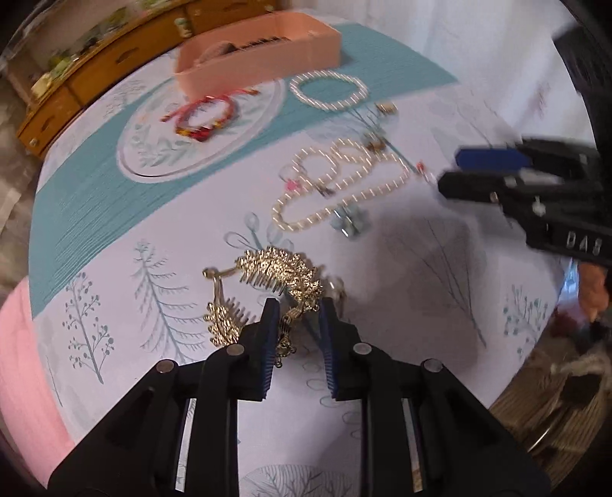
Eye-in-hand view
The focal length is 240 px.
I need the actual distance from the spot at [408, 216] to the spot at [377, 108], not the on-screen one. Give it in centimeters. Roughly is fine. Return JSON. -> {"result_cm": 12}
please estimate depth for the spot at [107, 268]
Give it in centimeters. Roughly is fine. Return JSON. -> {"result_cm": 15}
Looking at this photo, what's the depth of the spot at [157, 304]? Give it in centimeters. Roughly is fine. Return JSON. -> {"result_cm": 14}
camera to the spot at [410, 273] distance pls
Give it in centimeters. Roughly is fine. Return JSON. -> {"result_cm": 14}
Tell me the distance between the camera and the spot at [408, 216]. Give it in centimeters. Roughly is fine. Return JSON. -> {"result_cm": 15}
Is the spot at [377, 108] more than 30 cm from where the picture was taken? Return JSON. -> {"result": false}
